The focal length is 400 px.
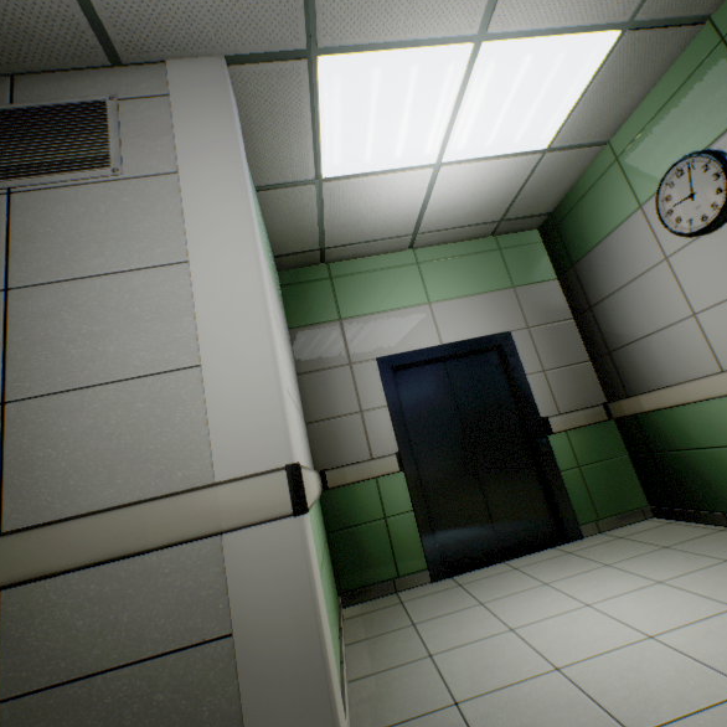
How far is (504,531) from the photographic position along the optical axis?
3852 millimetres

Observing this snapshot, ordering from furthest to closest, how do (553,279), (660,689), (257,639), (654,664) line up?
(553,279) > (654,664) > (660,689) > (257,639)

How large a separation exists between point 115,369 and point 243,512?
2.55 feet

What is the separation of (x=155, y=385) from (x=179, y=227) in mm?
732

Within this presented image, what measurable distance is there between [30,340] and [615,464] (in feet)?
15.3

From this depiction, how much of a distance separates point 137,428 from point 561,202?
4.45 meters

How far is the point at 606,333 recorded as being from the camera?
3961 mm

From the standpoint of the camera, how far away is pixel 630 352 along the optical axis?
3707 mm

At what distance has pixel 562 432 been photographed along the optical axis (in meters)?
4.04

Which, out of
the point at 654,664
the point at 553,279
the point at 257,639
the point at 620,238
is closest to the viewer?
the point at 257,639

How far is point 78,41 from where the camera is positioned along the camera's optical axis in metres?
1.87

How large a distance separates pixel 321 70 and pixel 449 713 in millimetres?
3310

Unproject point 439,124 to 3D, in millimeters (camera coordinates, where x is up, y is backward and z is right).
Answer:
(1741, -2829, 556)

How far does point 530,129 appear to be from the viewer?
308cm

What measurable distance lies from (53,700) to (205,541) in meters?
0.62

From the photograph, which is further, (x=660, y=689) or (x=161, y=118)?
(x=161, y=118)

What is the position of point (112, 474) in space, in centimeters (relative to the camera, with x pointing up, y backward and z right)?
(-41, -150, -93)

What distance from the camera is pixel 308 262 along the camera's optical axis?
4.26 m

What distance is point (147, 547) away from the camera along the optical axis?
1408mm

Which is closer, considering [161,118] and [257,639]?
[257,639]

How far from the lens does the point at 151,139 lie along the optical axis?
6.29ft

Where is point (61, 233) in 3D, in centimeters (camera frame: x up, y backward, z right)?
(57, -175, -133)

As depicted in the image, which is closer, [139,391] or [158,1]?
[139,391]
